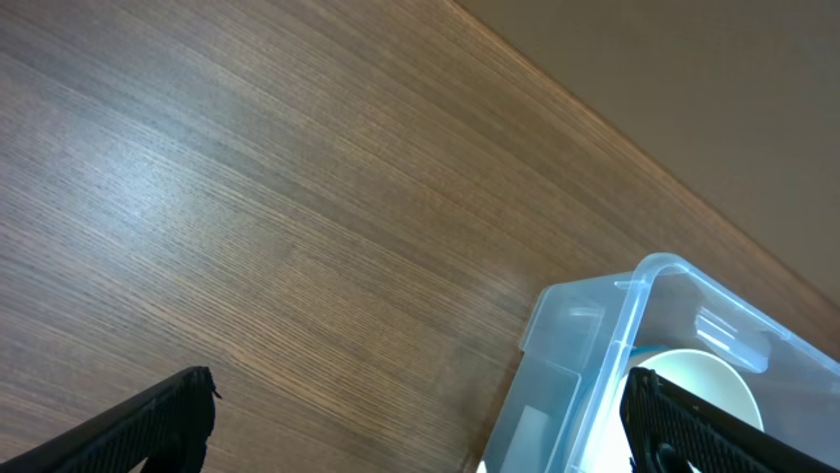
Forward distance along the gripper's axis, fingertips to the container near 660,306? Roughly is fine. About 0.21 metres.
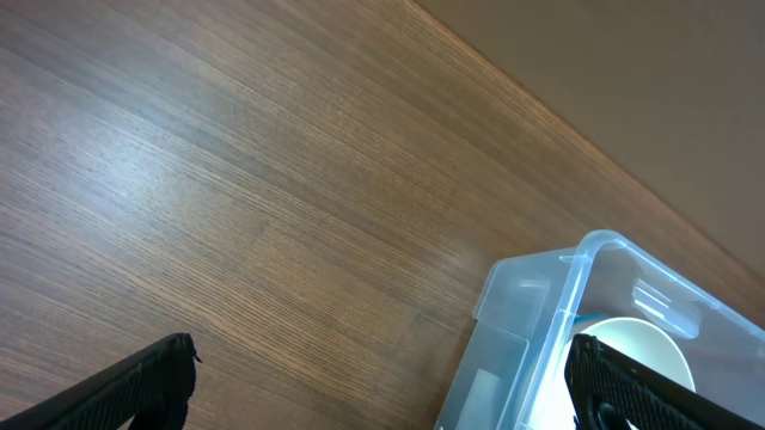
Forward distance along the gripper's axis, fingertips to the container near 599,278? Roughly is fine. About 0.21 metres.
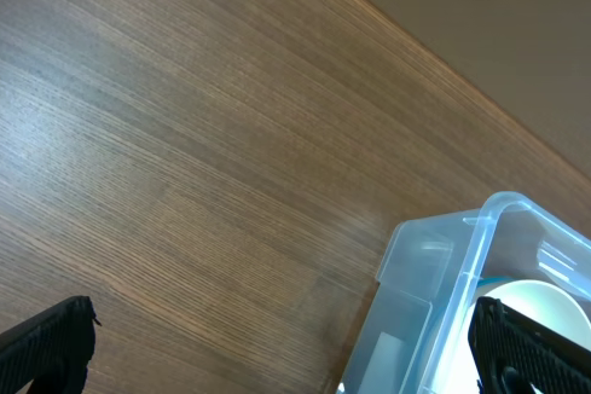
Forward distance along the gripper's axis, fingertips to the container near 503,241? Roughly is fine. About 0.21 metres.
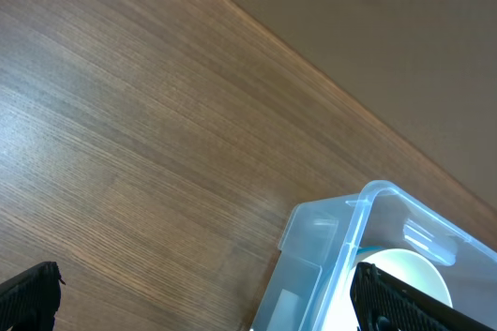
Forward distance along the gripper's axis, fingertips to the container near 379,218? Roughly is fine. About 0.21 metres.
